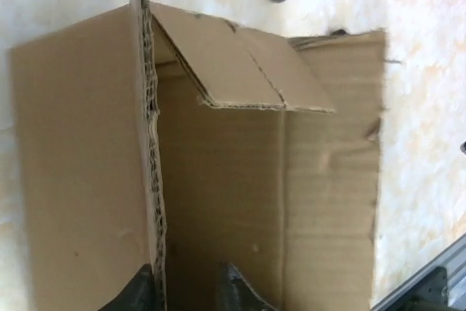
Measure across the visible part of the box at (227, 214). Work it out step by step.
Real span ≈ 19.1 cm
Opposite edges: (25, 203), (372, 222)
Apparent span = √((372 − 25)² + (222 − 203)²) = 348 px
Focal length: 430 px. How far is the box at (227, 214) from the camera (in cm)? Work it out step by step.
Depth = focal length × real span ÷ apparent span = 430 × 19.1 ÷ 348 = 23.6 cm
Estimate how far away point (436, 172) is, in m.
0.566
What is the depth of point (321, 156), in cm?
21.8
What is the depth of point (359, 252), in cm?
21.9
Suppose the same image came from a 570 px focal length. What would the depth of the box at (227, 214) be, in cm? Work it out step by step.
Depth = focal length × real span ÷ apparent span = 570 × 19.1 ÷ 348 = 31.3 cm
